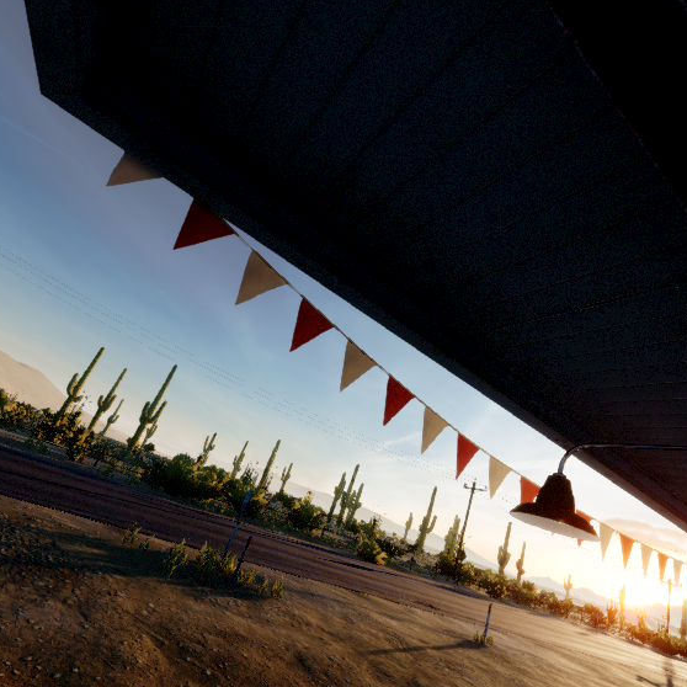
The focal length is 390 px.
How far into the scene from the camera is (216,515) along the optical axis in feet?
58.9

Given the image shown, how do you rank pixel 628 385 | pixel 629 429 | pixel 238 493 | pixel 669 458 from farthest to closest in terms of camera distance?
1. pixel 238 493
2. pixel 669 458
3. pixel 629 429
4. pixel 628 385

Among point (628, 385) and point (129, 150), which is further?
point (628, 385)

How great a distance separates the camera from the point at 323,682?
5.29m

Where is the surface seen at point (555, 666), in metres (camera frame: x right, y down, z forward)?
(6.71, 10.22, 11.86)

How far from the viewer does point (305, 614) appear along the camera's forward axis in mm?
7785

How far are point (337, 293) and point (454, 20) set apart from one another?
208 cm

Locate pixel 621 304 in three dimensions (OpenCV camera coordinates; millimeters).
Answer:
(2015, -272, 2855)

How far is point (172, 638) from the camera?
16.2ft

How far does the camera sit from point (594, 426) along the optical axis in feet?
15.7

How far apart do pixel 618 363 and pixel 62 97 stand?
15.3 ft

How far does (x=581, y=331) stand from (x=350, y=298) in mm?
1968

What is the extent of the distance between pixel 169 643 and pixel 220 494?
1782 cm

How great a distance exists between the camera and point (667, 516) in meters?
5.95

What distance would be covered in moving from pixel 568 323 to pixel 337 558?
18493mm

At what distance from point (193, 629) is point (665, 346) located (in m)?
6.52

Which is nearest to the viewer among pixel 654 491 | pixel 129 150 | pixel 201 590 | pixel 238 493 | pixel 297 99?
pixel 297 99

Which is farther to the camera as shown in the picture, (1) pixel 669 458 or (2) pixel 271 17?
(1) pixel 669 458

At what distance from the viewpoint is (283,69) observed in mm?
2233

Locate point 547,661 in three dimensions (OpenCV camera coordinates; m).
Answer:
(6.57, 10.28, 12.12)

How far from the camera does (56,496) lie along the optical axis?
31.7 feet

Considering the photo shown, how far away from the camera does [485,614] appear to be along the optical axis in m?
17.3

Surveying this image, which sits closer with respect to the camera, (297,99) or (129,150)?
(297,99)
